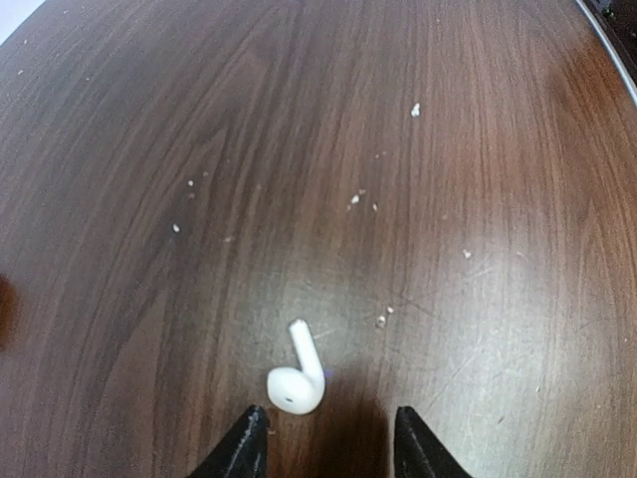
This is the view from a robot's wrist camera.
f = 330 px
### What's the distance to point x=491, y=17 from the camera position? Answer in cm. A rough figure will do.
It's roughly 19 cm from the lens.

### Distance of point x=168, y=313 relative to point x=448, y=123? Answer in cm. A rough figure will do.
~15 cm

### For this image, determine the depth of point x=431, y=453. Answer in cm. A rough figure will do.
Estimated at 6 cm.

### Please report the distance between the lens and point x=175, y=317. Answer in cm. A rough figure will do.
About 12 cm.

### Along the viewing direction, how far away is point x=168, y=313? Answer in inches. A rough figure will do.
Point x=168, y=313 sits about 5 in away.

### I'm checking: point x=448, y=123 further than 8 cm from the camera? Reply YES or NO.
YES

